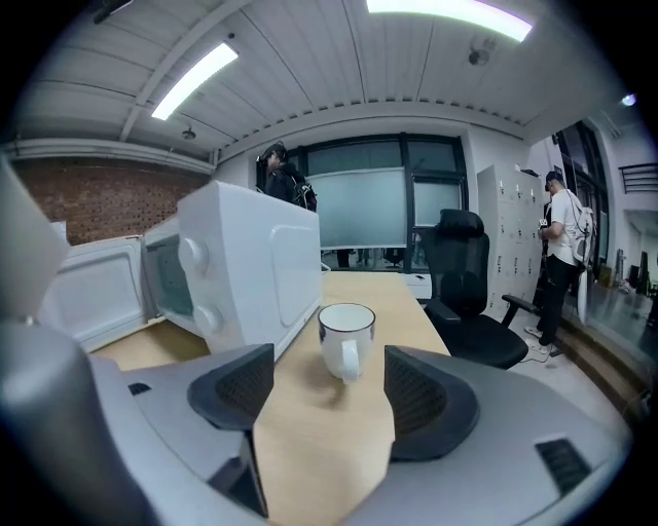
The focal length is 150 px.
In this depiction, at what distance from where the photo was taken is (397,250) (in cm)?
241.0

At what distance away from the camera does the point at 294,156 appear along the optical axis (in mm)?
2524

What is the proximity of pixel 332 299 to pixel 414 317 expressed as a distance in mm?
267

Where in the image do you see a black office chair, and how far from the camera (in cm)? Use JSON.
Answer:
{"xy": [468, 288], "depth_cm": 79.6}

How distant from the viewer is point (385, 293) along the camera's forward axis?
552 mm

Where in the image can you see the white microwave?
(257,268)

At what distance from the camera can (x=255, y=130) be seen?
2.06 m

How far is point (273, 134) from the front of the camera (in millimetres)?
2051

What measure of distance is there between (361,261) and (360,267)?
10.8cm

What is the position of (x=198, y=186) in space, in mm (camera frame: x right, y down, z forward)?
(-2592, -1709, 2470)

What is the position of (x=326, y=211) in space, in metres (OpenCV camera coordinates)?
(0.024, -0.995, 2.569)

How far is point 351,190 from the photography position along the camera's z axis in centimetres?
238.5

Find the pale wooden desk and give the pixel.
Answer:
[319,452]

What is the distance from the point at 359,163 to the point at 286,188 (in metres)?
1.92

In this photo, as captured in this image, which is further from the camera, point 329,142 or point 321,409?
point 329,142

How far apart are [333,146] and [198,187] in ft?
9.14

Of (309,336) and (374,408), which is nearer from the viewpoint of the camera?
(374,408)

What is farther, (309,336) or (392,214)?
(392,214)

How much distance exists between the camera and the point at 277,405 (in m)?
0.18

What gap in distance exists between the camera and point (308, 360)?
265mm
